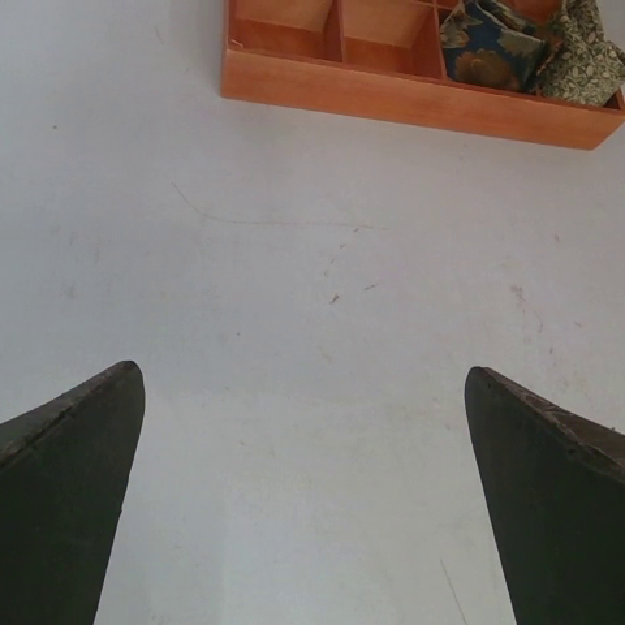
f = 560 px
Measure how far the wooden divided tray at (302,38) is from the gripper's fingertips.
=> 16.4 in
